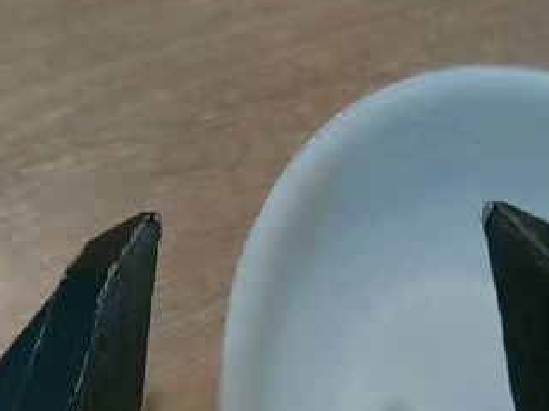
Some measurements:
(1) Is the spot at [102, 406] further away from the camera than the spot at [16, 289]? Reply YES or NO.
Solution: NO
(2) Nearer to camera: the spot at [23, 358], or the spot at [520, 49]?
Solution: the spot at [23, 358]
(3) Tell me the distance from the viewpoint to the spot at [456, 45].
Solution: 0.23 m
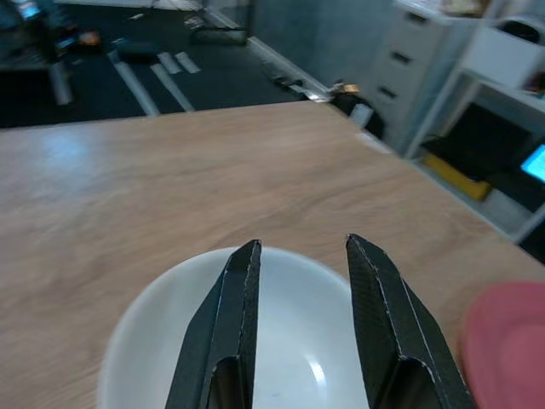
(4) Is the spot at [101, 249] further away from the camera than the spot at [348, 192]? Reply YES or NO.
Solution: NO
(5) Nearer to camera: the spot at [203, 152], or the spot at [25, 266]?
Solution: the spot at [25, 266]
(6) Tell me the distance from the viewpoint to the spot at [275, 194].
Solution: 0.38 m
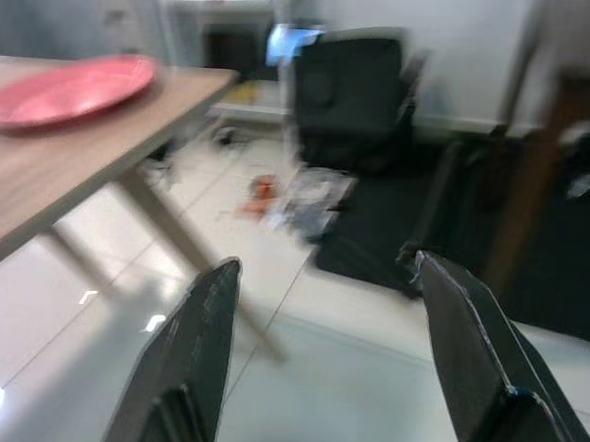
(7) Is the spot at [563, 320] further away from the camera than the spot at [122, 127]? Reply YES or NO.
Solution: YES
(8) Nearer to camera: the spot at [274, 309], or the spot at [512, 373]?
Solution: the spot at [512, 373]
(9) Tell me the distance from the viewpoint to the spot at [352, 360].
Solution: 0.87 m
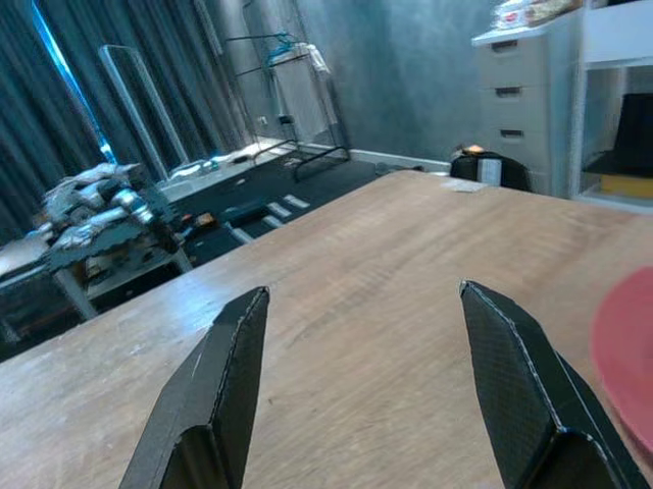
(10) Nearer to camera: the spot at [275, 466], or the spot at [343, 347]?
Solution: the spot at [275, 466]
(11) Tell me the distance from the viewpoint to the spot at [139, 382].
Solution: 0.35 m
